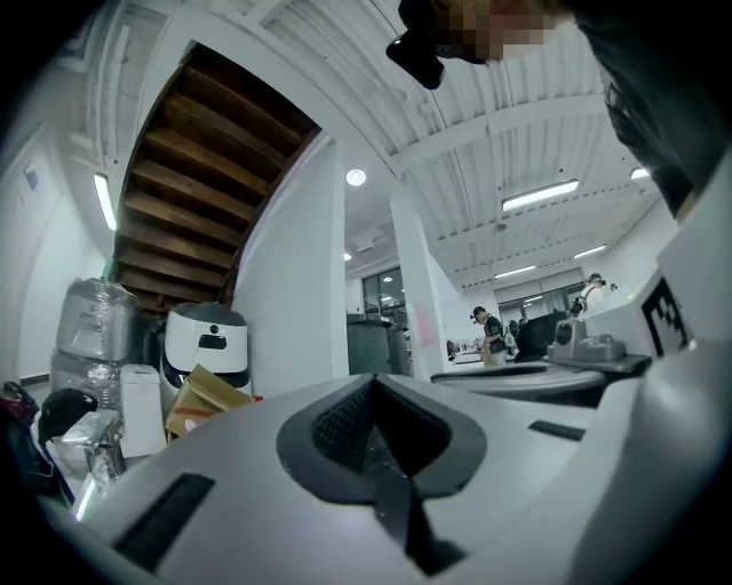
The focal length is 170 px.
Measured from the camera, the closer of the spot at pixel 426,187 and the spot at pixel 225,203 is the spot at pixel 225,203.
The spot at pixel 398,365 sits 4.9 ft from the camera.
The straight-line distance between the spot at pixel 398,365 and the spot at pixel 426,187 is 6.9 ft.
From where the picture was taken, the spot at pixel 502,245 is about 10.6 ft away.
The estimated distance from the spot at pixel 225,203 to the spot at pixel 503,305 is 18.3 ft.
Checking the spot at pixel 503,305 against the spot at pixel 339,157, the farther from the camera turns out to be the spot at pixel 503,305.
